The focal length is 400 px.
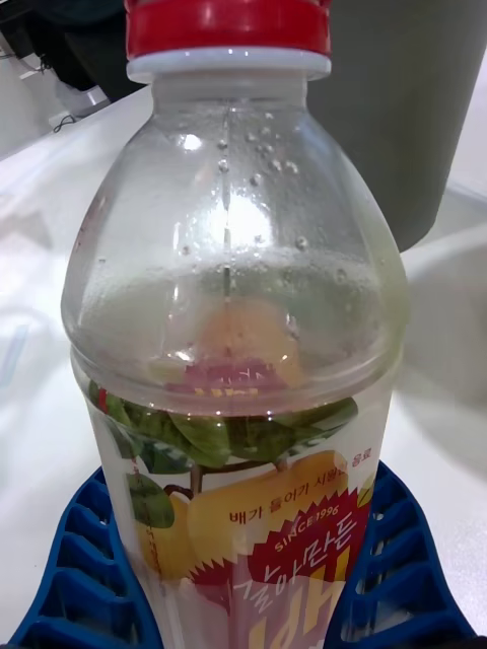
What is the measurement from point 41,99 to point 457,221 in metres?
3.271

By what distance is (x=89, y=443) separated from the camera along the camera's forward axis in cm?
34.1

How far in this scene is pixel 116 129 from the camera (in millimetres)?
714

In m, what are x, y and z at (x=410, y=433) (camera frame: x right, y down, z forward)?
(0.121, 0.075, 0.281)

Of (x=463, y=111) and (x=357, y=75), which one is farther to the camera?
(x=463, y=111)

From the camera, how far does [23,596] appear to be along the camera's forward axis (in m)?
0.277

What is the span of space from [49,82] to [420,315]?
322.6 centimetres

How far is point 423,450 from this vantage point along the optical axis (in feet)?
0.895

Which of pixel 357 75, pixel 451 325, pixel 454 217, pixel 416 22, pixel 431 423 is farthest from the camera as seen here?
pixel 454 217

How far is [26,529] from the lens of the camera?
12.06 inches

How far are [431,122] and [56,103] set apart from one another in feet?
10.666

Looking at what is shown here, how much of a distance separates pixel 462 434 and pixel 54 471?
318 millimetres

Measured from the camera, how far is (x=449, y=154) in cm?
32.4

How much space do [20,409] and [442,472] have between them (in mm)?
366

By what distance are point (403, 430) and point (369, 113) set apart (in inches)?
8.60

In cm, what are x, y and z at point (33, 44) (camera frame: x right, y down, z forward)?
(-98.9, -136.8, 189.8)

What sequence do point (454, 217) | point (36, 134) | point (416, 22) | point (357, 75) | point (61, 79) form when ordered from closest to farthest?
point (416, 22) < point (357, 75) < point (454, 217) < point (61, 79) < point (36, 134)

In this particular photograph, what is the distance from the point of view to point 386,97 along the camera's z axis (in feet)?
0.825

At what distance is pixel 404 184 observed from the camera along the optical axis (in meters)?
0.315

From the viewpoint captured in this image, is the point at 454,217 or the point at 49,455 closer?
the point at 49,455

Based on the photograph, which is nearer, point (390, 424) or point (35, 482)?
point (390, 424)

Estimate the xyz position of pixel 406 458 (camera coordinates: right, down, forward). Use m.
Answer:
(0.115, 0.090, 0.272)

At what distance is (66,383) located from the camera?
387 millimetres
